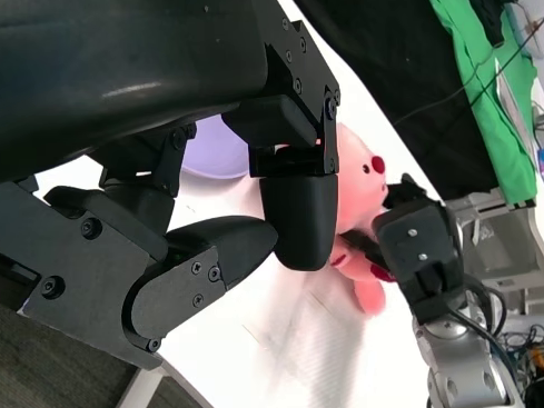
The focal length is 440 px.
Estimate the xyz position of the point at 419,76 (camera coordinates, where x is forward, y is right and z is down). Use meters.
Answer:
(0.954, 0.322, -0.279)

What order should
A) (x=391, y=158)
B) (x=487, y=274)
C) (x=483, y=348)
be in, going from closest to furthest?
(x=483, y=348), (x=391, y=158), (x=487, y=274)

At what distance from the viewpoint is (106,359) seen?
1.002 metres

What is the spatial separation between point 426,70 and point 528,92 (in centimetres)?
60.6

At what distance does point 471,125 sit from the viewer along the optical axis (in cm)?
100.5

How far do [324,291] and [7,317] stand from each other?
2.351 ft

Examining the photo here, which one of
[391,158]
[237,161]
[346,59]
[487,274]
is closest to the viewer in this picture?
[237,161]

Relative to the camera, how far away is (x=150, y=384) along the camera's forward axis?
102.3 cm

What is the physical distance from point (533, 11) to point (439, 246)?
176.5 cm

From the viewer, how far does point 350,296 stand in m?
0.532

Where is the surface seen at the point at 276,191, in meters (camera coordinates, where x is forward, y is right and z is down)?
(0.171, 0.002, -0.005)

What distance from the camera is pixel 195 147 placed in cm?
40.3

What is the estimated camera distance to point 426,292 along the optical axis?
0.339 metres

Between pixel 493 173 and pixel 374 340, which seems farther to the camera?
pixel 493 173

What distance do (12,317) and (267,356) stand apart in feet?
2.347

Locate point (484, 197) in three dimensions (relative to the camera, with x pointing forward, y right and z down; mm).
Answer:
(1114, 540, -17)

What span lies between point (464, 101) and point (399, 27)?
0.227 meters

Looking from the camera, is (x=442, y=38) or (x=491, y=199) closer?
(x=442, y=38)

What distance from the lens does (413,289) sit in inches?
13.37

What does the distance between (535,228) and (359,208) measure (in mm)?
927

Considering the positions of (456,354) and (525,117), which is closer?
(456,354)

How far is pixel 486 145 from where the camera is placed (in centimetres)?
101.8

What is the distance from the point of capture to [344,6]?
90.5 centimetres
